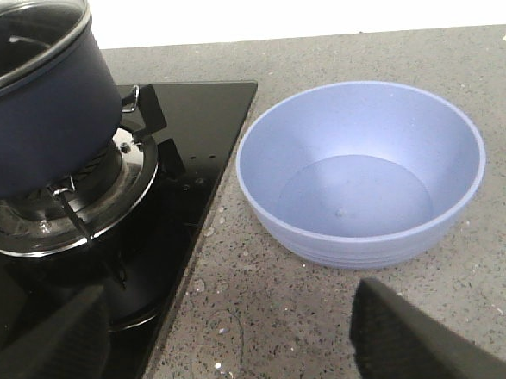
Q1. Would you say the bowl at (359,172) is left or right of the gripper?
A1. right

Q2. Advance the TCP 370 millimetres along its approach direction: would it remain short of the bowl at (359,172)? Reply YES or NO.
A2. NO

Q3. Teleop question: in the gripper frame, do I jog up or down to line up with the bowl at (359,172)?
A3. down

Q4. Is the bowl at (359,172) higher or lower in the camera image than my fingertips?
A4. higher

